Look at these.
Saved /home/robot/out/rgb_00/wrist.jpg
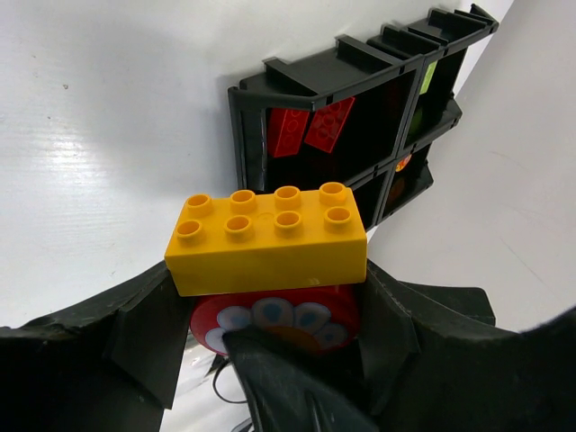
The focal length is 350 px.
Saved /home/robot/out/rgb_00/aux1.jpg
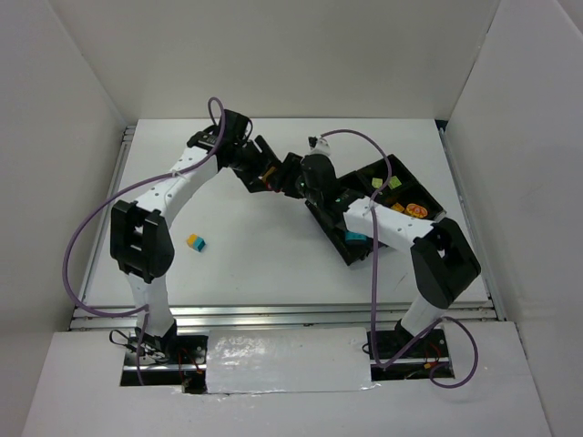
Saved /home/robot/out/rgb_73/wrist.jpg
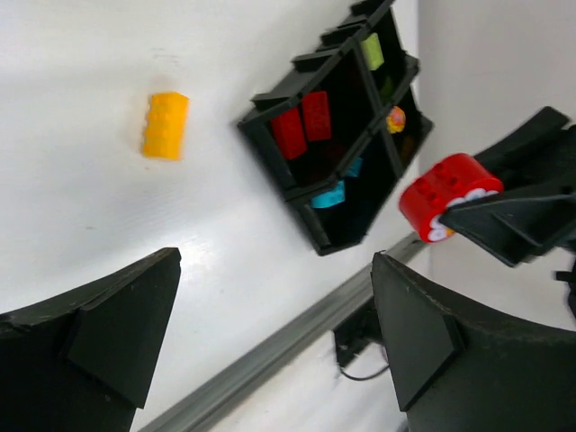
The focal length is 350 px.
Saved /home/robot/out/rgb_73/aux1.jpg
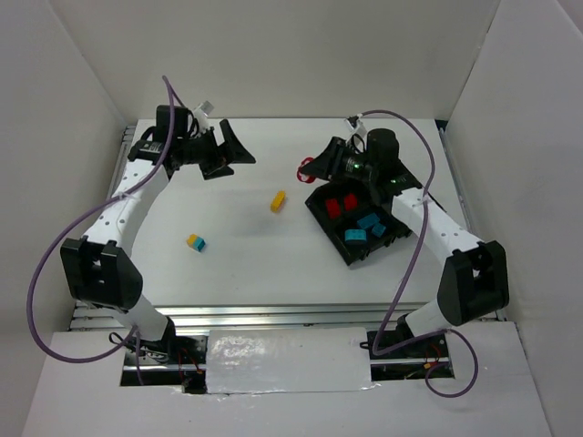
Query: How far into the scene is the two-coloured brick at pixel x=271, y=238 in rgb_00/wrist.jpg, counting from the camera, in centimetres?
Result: 11
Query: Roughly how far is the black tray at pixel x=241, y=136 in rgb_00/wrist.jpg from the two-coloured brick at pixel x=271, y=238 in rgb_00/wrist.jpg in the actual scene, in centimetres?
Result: 20
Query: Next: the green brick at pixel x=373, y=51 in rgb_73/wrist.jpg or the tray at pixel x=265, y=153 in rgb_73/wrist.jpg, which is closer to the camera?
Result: tray
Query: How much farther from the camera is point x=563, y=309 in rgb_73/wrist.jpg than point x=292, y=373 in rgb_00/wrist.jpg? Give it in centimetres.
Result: 60
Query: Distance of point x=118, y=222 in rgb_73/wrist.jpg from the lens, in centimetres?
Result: 34
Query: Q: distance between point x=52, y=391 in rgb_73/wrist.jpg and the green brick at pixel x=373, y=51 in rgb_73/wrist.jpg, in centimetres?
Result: 60
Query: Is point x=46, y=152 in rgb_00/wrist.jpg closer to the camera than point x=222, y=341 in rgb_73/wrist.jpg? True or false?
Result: True
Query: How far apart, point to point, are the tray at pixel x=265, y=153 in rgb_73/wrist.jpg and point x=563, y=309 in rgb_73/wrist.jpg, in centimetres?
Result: 71
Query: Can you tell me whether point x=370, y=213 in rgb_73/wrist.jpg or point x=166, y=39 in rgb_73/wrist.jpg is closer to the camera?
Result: point x=166, y=39 in rgb_73/wrist.jpg
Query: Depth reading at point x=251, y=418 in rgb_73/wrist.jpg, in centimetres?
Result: 51
